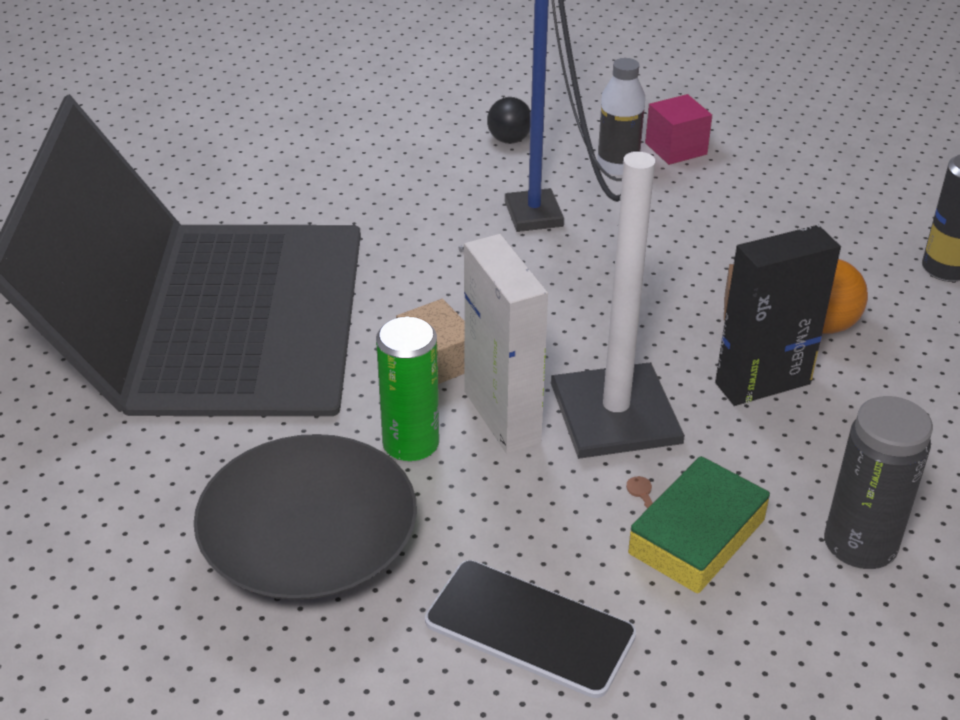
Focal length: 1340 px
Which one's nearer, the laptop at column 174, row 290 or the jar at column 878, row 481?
the jar
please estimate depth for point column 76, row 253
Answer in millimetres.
1288 mm
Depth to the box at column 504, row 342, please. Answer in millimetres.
1157 mm
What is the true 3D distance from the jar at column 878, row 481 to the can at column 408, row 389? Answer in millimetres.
399 mm
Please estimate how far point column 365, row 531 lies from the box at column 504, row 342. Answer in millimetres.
203 mm
